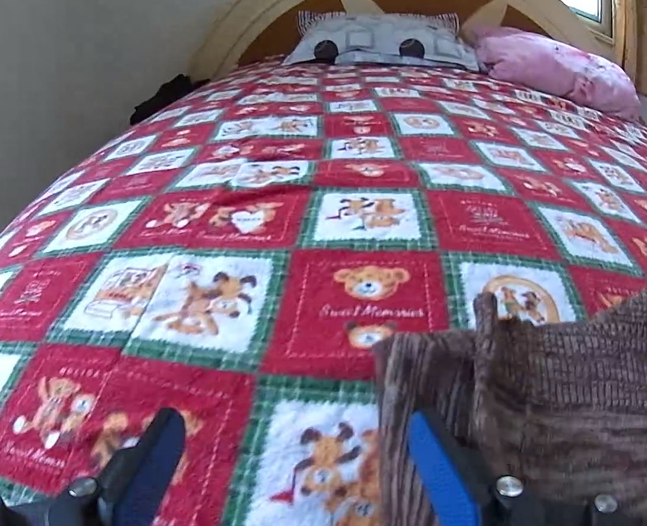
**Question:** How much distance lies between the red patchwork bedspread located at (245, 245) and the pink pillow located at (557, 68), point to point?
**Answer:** 115.8 centimeters

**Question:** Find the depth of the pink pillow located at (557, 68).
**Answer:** 84.6 centimeters

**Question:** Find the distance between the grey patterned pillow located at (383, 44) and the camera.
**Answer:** 99.9 centimeters

